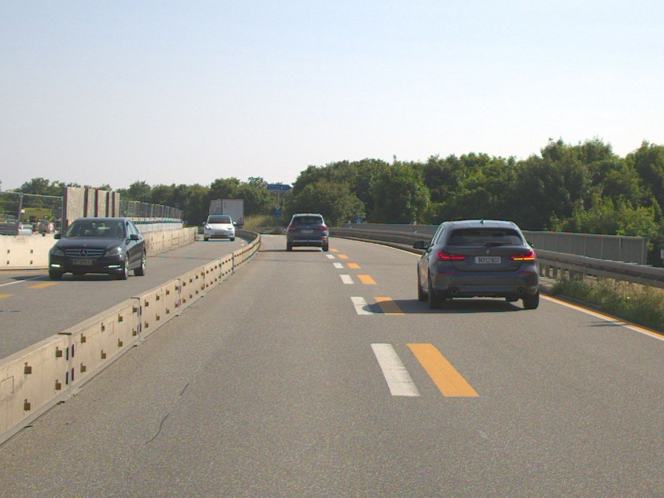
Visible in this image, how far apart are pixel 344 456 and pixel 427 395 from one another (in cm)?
381

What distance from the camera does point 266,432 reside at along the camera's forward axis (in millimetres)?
12557

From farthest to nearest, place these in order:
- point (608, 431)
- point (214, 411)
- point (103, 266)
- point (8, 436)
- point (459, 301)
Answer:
point (103, 266) > point (459, 301) > point (214, 411) > point (608, 431) > point (8, 436)

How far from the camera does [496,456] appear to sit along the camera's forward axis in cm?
1132

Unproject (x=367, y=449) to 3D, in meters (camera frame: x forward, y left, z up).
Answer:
(11.65, -0.24, -1.33)

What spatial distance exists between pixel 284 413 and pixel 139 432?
5.04 feet

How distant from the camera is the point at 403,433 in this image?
12.6 metres

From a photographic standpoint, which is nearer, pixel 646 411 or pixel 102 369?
pixel 646 411

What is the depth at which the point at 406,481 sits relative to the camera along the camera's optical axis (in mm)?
10275

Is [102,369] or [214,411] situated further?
[102,369]

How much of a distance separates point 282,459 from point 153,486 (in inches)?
55.6

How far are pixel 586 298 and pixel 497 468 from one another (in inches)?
823

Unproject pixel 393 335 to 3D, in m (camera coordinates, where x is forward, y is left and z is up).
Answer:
(22.28, -0.79, -1.10)

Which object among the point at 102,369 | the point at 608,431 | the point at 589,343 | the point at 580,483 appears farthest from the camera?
the point at 589,343

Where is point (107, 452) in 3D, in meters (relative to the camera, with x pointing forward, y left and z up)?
(11.31, 1.45, -1.31)

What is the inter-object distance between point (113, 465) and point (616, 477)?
3.08 m

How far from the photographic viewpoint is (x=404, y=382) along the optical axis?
53.0ft

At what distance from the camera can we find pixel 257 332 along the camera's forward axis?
74.1 feet

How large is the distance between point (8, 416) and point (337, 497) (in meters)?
2.60

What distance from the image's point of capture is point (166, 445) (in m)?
11.7

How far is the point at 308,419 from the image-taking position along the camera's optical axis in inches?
520

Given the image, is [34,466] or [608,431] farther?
[608,431]

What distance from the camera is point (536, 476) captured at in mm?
10539
